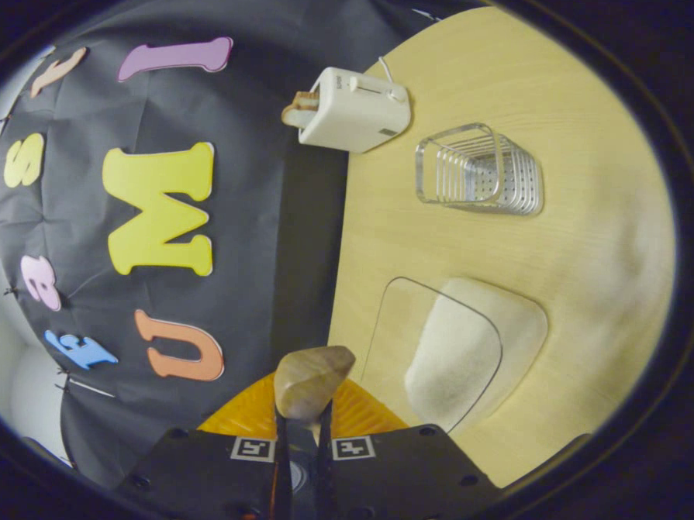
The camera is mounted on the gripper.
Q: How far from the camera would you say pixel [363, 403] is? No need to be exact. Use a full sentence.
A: The camera sees pixel [363, 403] at a depth of 0.10 m.
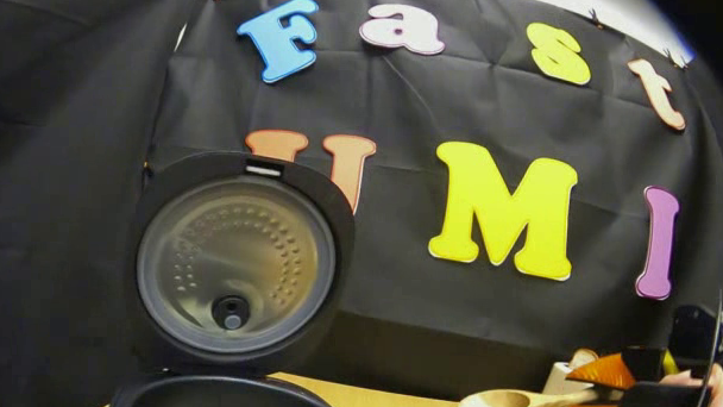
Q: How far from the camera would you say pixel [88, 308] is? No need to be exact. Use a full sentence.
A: The camera sees pixel [88, 308] at a depth of 0.69 m.
